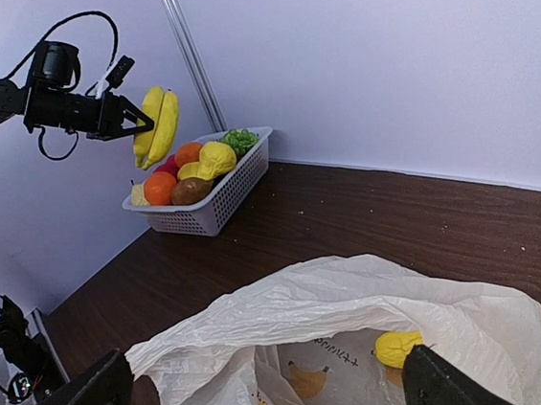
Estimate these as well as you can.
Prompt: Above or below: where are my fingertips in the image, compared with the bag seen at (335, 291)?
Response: Below

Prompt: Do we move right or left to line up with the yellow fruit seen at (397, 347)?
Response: right

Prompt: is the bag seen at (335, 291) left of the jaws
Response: Nope

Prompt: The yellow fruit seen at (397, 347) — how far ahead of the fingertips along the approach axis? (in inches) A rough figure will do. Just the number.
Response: 6

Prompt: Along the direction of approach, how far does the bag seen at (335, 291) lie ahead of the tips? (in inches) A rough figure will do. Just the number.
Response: 6

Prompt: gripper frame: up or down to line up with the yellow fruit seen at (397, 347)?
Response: down

